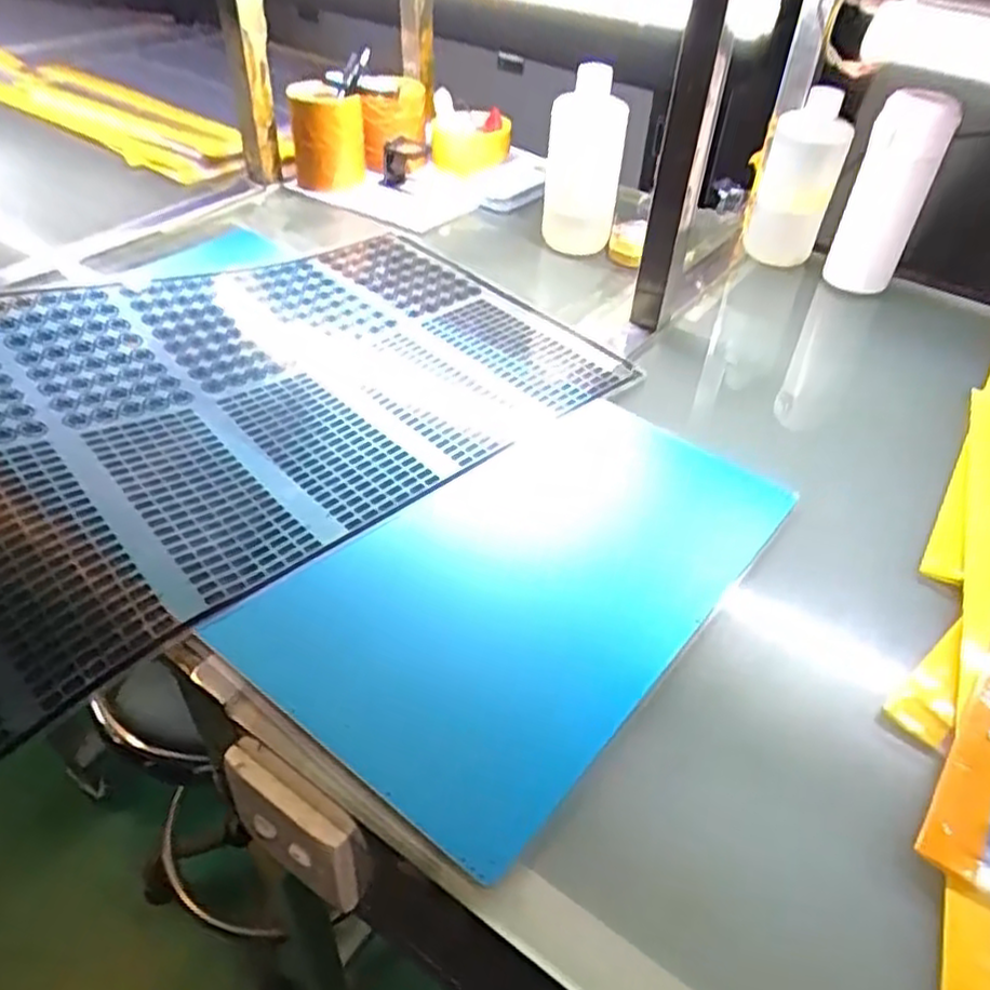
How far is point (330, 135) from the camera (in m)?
0.876
